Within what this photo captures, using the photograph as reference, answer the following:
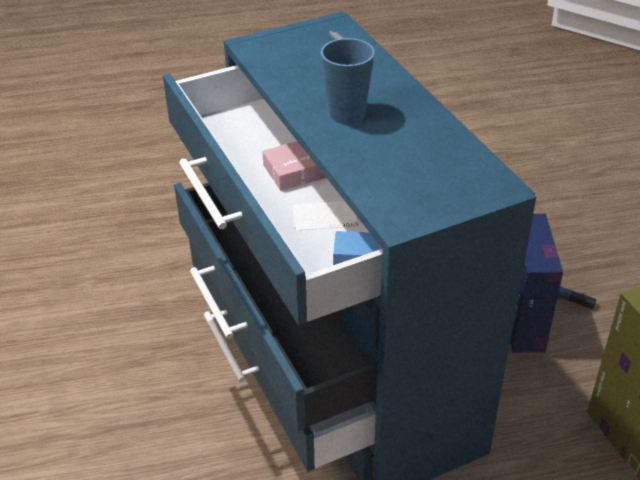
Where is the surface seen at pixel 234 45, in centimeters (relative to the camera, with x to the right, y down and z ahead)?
(-13.1, -29.8, 143.0)

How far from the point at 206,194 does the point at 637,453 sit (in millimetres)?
780

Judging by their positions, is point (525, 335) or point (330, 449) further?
point (525, 335)

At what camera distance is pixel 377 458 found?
53.78 inches

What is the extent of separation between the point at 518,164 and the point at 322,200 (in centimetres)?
88.9

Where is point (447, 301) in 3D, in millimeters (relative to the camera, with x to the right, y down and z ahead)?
(164, 79, 1198)

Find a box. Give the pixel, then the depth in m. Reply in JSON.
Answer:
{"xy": [290, 166], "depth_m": 1.320}

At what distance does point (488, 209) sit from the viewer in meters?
1.130

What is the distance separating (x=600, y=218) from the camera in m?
1.931

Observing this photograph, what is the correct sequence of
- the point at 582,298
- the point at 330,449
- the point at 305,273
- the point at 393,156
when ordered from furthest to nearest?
the point at 582,298 > the point at 330,449 > the point at 393,156 > the point at 305,273

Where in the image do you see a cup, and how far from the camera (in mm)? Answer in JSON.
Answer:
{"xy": [347, 78], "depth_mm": 1212}

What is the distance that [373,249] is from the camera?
1166mm

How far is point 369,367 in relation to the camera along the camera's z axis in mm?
1260

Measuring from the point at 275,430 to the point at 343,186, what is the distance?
54.5 cm

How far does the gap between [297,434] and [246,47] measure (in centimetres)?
58.5

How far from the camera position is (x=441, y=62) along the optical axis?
2.397 m

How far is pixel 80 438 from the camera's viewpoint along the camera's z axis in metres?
1.536

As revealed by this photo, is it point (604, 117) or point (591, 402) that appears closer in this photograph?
point (591, 402)

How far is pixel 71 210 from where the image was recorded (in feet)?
6.477
